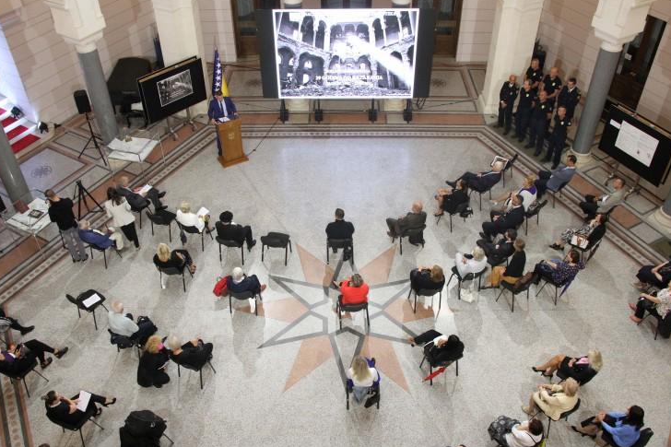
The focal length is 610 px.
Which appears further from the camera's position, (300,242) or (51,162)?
(51,162)

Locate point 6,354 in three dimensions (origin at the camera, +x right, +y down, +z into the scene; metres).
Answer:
(-4.28, 1.71, 7.88)

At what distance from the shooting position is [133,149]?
37.9 ft

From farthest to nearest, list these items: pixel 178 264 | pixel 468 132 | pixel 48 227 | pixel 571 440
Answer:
pixel 468 132 → pixel 48 227 → pixel 178 264 → pixel 571 440

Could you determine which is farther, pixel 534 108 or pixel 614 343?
pixel 534 108

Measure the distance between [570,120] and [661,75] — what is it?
2.39 meters

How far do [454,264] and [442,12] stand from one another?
26.7 feet

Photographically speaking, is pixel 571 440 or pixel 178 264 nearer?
pixel 571 440

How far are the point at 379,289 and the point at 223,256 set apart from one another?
8.89ft

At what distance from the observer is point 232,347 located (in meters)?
8.86

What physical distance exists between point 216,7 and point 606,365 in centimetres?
1208

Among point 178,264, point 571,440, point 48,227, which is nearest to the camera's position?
point 571,440

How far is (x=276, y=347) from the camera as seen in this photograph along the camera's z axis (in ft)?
29.1

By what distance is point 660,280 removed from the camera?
29.6 ft

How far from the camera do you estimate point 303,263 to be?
10.2m

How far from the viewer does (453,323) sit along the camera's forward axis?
30.2 ft

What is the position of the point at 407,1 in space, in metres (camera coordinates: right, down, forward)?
(1.54, -4.74, 12.99)

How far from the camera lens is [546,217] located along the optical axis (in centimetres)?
1107

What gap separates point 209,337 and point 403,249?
3566 millimetres

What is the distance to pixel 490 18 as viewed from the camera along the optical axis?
15216 millimetres

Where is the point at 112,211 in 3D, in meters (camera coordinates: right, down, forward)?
(-3.60, -0.19, 9.80)

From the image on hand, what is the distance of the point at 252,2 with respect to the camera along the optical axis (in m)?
15.3

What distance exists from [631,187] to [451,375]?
5.83 meters
